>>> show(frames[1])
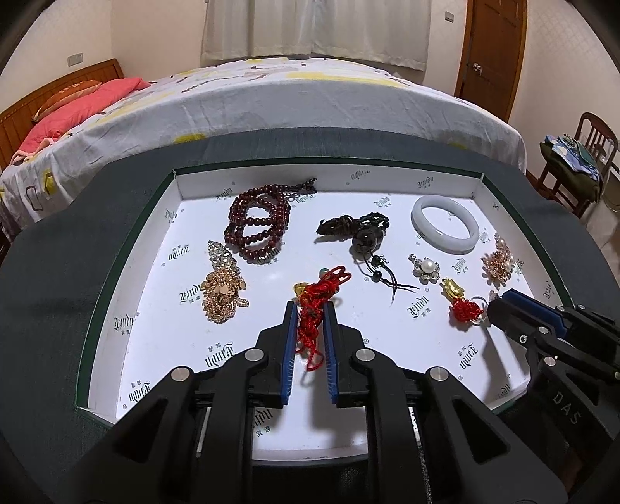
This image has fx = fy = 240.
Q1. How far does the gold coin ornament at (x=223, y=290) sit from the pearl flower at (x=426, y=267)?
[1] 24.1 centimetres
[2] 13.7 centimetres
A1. 2

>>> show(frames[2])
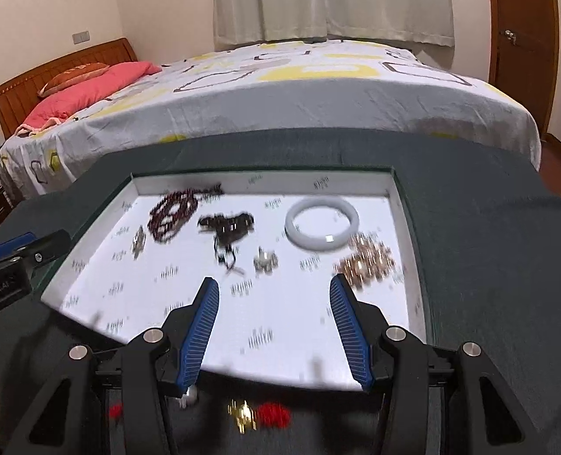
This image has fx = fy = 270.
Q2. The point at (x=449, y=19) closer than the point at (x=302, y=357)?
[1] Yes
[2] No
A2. 2

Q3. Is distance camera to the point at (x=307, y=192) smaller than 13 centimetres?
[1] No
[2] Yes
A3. 1

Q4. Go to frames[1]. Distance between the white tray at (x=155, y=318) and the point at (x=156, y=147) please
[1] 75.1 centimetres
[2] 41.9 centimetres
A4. 2

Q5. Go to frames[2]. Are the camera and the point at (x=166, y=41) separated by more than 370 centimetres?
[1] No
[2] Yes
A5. 1

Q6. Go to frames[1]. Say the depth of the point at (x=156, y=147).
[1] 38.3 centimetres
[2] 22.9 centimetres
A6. 1

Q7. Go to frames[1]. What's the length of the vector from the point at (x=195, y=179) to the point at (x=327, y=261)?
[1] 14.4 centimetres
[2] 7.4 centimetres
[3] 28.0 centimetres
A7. 1

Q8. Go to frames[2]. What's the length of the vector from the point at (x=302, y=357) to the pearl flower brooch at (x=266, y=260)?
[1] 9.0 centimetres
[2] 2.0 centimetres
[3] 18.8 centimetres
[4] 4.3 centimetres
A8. 1

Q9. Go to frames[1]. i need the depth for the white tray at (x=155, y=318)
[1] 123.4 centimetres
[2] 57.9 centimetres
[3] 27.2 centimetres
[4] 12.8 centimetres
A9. 4

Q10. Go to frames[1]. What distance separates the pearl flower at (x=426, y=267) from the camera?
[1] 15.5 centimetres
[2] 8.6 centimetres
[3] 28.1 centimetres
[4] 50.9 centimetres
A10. 1

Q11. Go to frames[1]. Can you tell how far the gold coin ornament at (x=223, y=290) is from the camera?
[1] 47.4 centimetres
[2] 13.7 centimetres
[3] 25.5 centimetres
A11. 2

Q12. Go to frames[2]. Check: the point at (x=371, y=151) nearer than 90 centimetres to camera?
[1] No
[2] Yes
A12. 2

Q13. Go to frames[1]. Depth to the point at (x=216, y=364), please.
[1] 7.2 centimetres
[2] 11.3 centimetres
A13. 2

